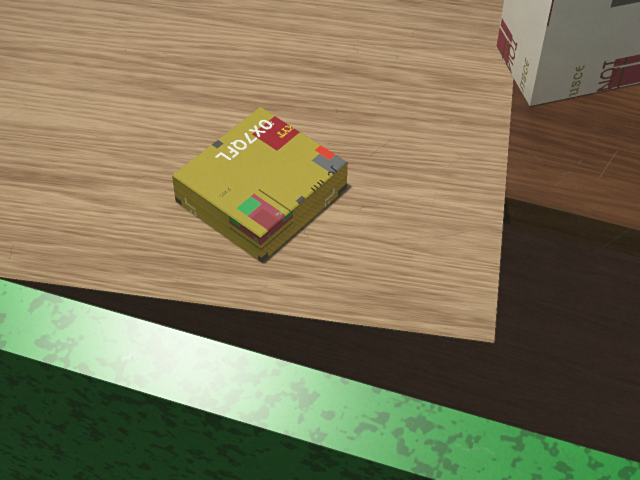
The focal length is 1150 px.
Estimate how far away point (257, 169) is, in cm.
71.3
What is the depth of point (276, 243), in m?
0.701
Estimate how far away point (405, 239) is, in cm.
71.2
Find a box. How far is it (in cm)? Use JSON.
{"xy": [260, 183], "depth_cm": 70.5}
